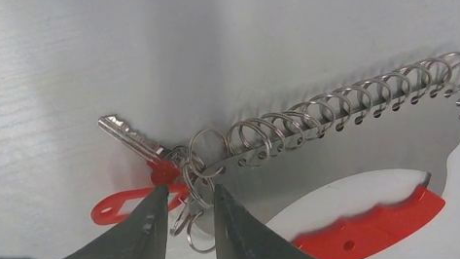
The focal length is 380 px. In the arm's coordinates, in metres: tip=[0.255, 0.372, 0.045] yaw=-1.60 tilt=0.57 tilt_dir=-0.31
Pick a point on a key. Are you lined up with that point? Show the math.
Key: at (164, 160)
Spot straight below the gripper: (179, 168)
Gap right in the image ≈ -0.007 m
Gap up in the image ≈ 0.004 m
Image right, in the arm's axes = (cos(yaw), sin(yaw)) = (cos(-1.60), sin(-1.60)) = (-0.029, -1.000)
Image up, in the arm's axes = (-sin(yaw), cos(yaw)) = (1.000, -0.029)
Move = gap right × image right + gap up × image up = -0.007 × (-0.029, -1.000) + 0.004 × (1.000, -0.029) = (0.004, 0.007) m
Goal = tip + move = (0.255, 0.372) + (0.004, 0.007) = (0.259, 0.379) m
Length of the move = √(0.004² + 0.007²) = 0.008 m
Lined up (within 0.02 m)? 0.008 < 0.02, so yes
